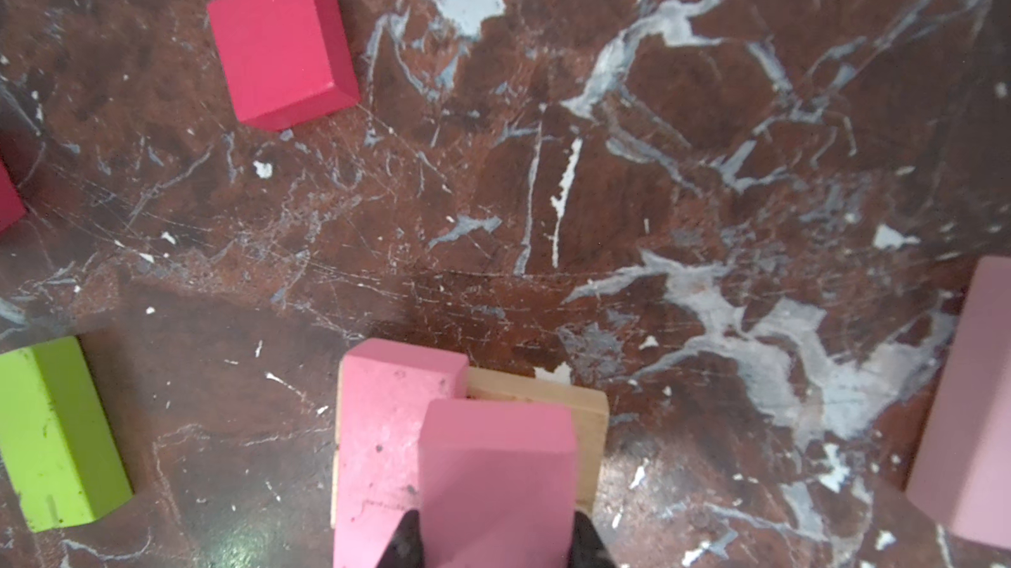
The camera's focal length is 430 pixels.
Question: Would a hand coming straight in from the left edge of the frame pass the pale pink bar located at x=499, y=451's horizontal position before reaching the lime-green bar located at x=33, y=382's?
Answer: no

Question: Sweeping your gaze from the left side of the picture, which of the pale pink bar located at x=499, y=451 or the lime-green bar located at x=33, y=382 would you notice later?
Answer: the pale pink bar

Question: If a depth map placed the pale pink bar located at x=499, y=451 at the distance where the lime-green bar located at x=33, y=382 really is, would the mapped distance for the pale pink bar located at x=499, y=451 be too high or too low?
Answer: too high

